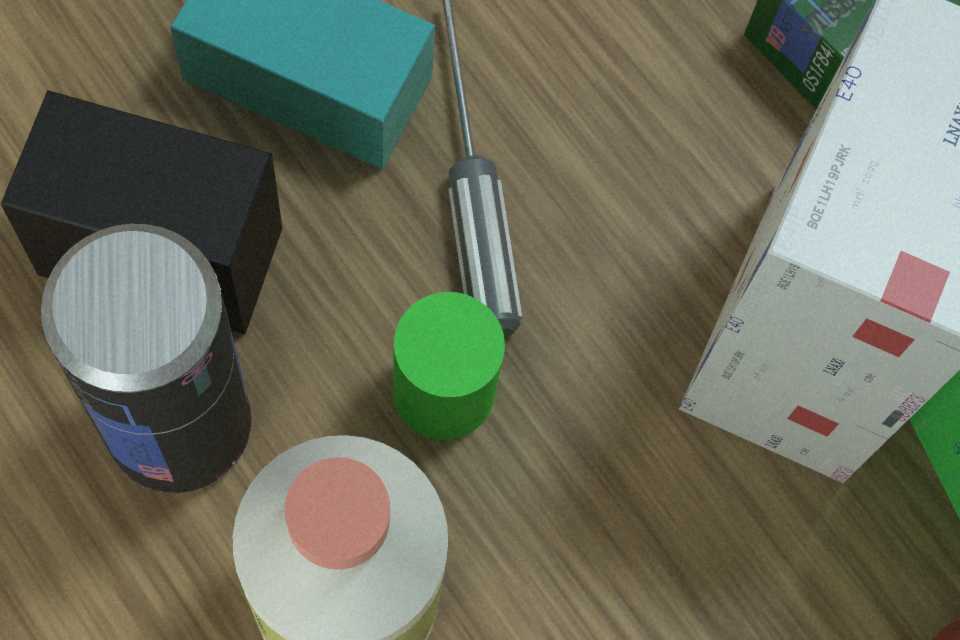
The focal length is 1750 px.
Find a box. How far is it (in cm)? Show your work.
Location: (149, 183)
Edges: (13, 173), (275, 248)
Apparent span = √((275 − 13)² + (248 − 173)²) = 273 px
Real span ≈ 10.2 cm
Depth = focal length × real span / apparent span = 1750 × 10.2 / 273 = 65.4 cm
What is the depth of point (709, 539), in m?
0.64
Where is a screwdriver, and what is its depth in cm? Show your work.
Location: (480, 216)
Edges: (449, 172), (495, 165)
Apparent span = √((495 − 449)² + (172 − 165)²) = 47 px
Real span ≈ 1.8 cm
Depth = focal length × real span / apparent span = 1750 × 1.8 / 47 = 67.0 cm
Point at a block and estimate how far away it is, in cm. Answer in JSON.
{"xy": [312, 65], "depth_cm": 64.5}
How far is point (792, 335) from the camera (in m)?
0.55
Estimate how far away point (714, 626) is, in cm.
62.8
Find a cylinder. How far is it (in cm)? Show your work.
Location: (446, 364)
Edges: (393, 363), (500, 368)
Apparent span = √((500 − 393)² + (368 − 363)²) = 107 px
Real span ≈ 3.7 cm
Depth = focal length × real span / apparent span = 1750 × 3.7 / 107 = 60.5 cm
